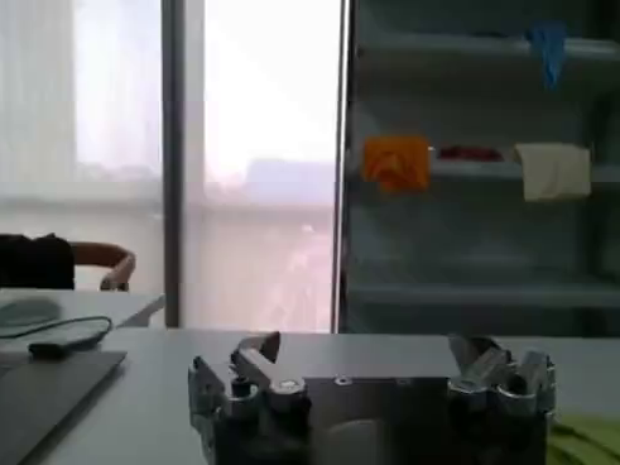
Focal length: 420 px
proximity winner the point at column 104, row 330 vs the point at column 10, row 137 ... The point at column 104, row 330.
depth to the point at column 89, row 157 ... 183 centimetres.
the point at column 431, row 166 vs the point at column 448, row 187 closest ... The point at column 431, row 166.
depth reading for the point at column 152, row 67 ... 178 centimetres.
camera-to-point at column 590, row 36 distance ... 147 centimetres.
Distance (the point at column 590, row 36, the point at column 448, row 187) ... 77 centimetres.
